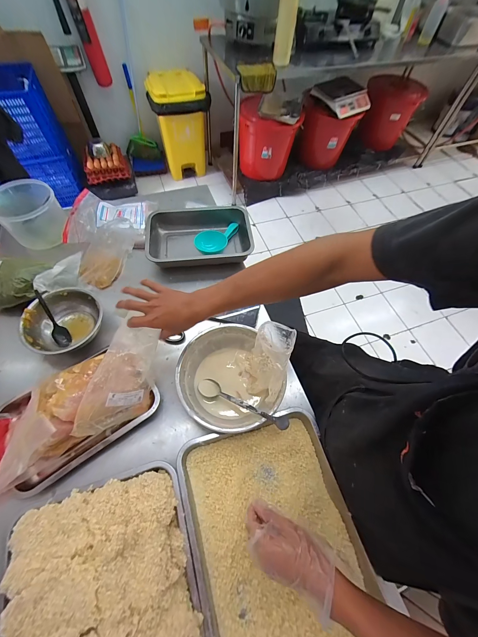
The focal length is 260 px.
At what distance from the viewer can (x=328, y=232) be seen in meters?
2.130

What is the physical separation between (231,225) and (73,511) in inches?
30.81

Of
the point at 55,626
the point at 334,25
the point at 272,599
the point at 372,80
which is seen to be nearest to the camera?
the point at 55,626

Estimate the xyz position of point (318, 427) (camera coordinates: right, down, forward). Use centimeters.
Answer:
(16.4, 22.5, 52.9)

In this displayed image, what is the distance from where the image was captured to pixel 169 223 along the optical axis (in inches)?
32.03

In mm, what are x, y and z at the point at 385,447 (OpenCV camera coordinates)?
(182, 160, 318)

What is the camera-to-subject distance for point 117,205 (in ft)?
2.677

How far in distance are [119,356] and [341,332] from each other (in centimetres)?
147.7

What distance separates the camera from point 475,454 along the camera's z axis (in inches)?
8.29

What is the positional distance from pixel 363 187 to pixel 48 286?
241.6 cm

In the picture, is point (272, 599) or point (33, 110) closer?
point (272, 599)

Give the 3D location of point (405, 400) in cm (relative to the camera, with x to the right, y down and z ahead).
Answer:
(21.3, 10.5, 32.6)

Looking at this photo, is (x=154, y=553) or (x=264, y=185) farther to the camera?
(x=264, y=185)

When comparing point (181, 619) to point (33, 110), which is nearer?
point (181, 619)

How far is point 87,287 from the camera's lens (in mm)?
705

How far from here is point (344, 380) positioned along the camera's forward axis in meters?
0.527

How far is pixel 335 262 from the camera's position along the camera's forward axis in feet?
1.158

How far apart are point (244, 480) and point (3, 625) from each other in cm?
37.9

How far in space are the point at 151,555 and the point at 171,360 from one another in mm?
356

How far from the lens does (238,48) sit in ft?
6.029

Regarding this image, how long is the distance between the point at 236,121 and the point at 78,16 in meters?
1.184

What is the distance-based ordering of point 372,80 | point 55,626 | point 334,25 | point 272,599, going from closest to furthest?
point 55,626 < point 272,599 < point 334,25 < point 372,80

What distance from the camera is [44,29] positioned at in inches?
65.17
